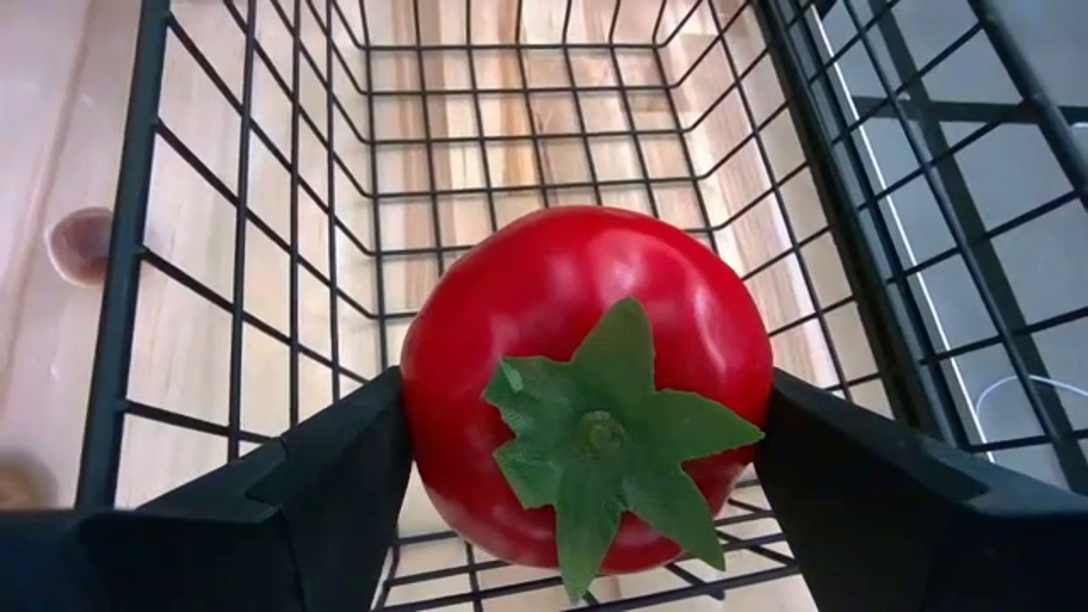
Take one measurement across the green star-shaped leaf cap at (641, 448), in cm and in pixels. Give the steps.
Real span ≈ 3.3 cm
Opposite edges: (525, 507), (724, 408)
Span in the image = √((724 - 525)² + (507 - 408)²) = 222 px
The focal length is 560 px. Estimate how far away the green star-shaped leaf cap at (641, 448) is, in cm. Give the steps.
Distance from the camera = focal length × real span / span in the image = 560 × 3.3 / 222 = 8.3 cm
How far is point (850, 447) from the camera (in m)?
0.075
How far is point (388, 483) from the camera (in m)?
0.089
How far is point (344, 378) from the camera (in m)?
0.214
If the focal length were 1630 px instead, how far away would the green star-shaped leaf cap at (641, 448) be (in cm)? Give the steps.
Distance from the camera = focal length × real span / span in the image = 1630 × 3.3 / 222 = 24.2 cm
